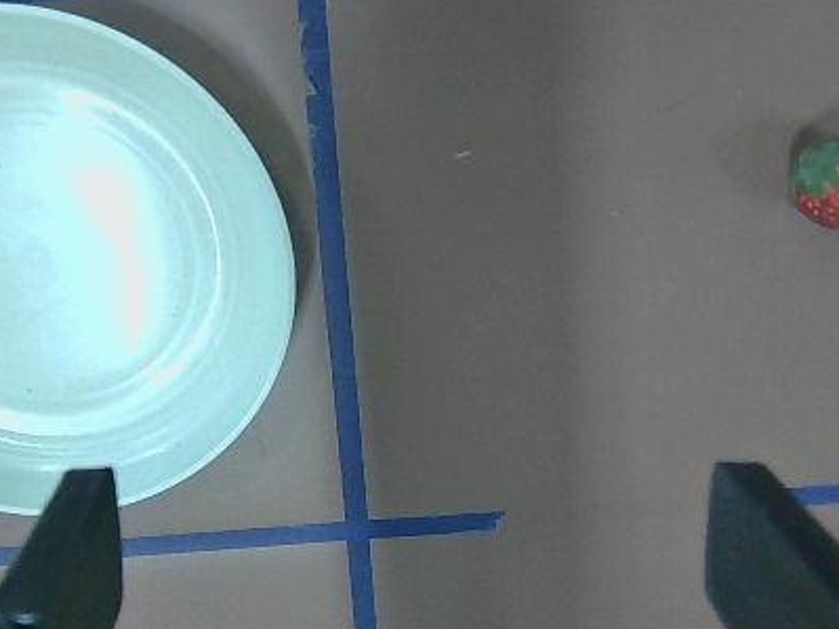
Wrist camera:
How far must I translate sideways so my jaws align with the plate at <22, 270>? Answer in cm. Use a full sentence.
The lateral offset of the plate at <22, 270> from the gripper fingertips is 13.7 centimeters left.
How far forward along the gripper's axis does the plate at <22, 270> sit relative to the gripper's fingertips? Answer in cm. Use a full sentence.
Measured along the approach axis, the fingertips are short of the plate at <22, 270> by 21.3 centimeters.
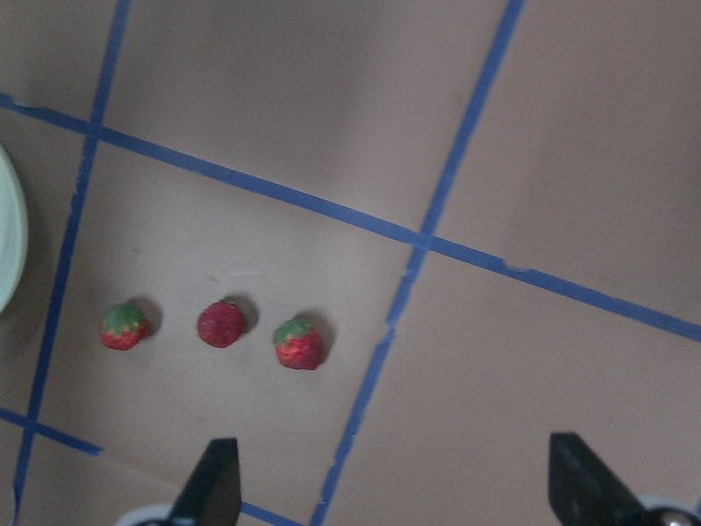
How far must I translate sideways so my jaws align with the pale green plate at <13, 213>? Answer in cm. Use a full sentence.
The lateral offset of the pale green plate at <13, 213> from the gripper fingertips is 25.1 centimeters left.
How far forward along the gripper's axis does the pale green plate at <13, 213> sit relative to the gripper's fingertips? Answer in cm. Use a full sentence.
Measured along the approach axis, the fingertips are short of the pale green plate at <13, 213> by 20.0 centimeters.
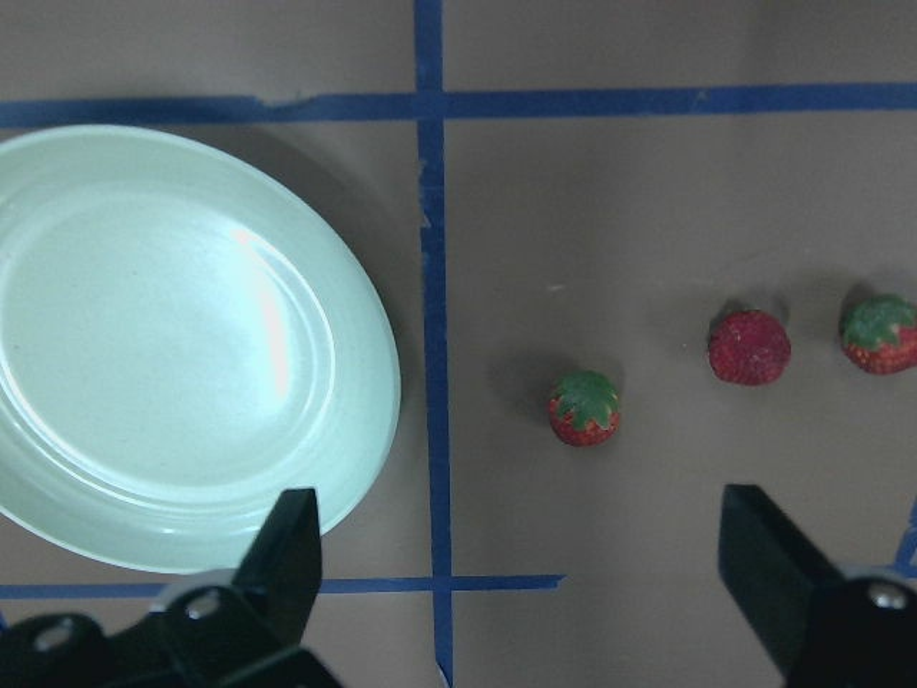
How far must I translate sideways so my jaws align with the plate at <198, 359>? Answer in cm. Use a full sentence.
The lateral offset of the plate at <198, 359> from the gripper fingertips is 12.8 centimeters left.
How far forward along the gripper's axis does the plate at <198, 359> sit relative to the gripper's fingertips? Answer in cm. Use a full sentence.
Measured along the approach axis, the fingertips are short of the plate at <198, 359> by 12.3 centimeters.
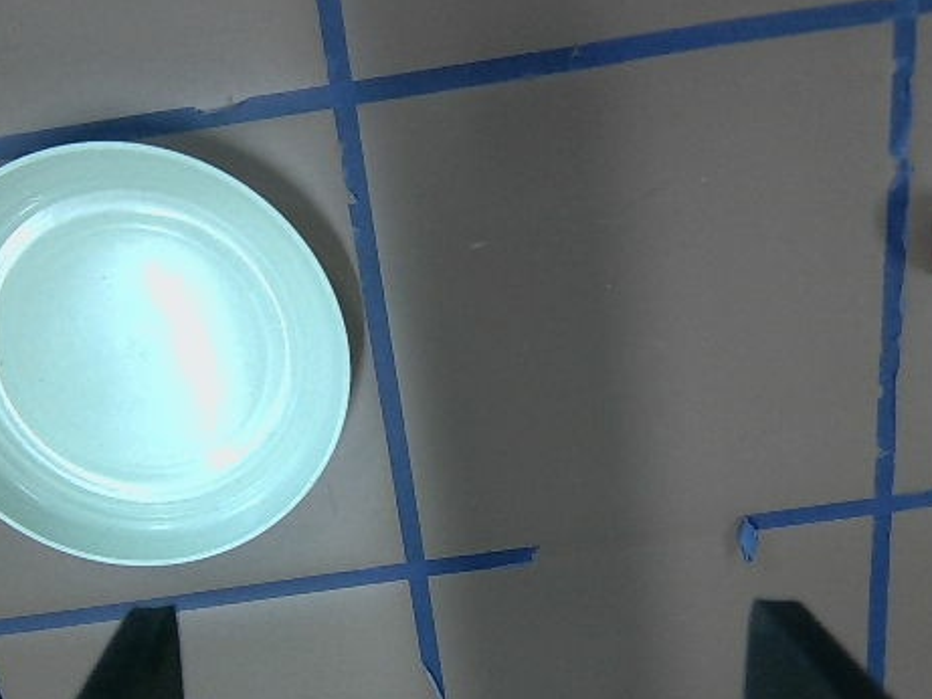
How far must I translate sideways so my jaws align with the plate at <128, 362>? Answer in cm. Use a full sentence.
The lateral offset of the plate at <128, 362> from the gripper fingertips is 14.1 centimeters left.
How far forward along the gripper's axis does the plate at <128, 362> sit relative to the gripper's fingertips? Answer in cm. Use a full sentence.
Measured along the approach axis, the fingertips are short of the plate at <128, 362> by 28.0 centimeters.
